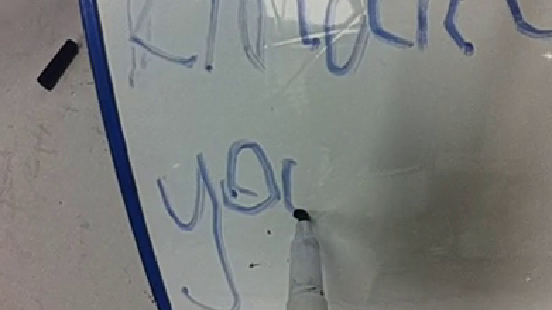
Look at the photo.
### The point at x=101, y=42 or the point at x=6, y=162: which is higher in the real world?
The point at x=101, y=42.

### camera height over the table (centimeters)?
~21.9 centimetres.

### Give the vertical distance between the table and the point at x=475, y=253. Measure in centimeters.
~7.9 centimetres.

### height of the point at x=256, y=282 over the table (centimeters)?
~6.7 centimetres.

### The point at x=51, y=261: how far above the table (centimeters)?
~0.0 centimetres.

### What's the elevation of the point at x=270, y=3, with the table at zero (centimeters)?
~14.0 centimetres.

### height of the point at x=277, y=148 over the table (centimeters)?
~10.8 centimetres.

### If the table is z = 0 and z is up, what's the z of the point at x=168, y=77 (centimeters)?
~12.5 centimetres.

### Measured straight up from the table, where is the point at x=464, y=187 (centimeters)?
~9.9 centimetres.

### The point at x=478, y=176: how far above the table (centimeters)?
~10.2 centimetres.

